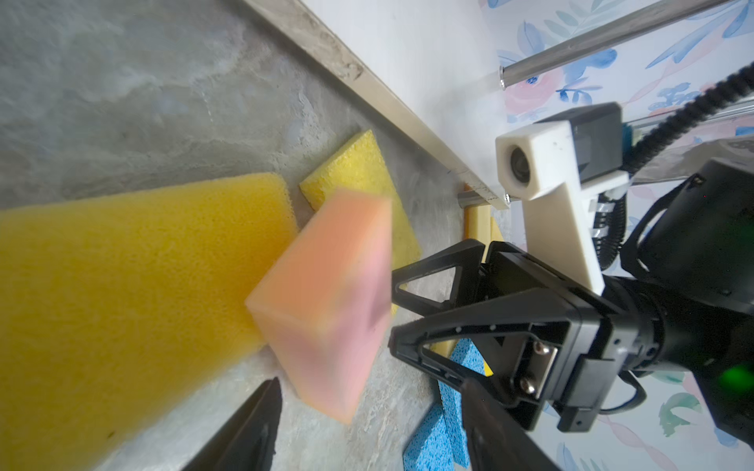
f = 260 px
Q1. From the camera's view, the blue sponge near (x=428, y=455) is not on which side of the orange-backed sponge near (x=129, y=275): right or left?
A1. left

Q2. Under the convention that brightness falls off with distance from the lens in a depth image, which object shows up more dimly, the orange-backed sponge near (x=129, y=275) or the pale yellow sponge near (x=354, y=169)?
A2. the pale yellow sponge

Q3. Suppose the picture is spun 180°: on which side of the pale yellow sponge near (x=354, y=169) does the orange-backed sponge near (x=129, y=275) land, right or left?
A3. right

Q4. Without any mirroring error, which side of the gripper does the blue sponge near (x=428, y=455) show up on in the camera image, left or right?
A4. right

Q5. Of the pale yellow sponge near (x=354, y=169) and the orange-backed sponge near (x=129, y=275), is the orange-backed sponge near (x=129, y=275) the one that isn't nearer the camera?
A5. no

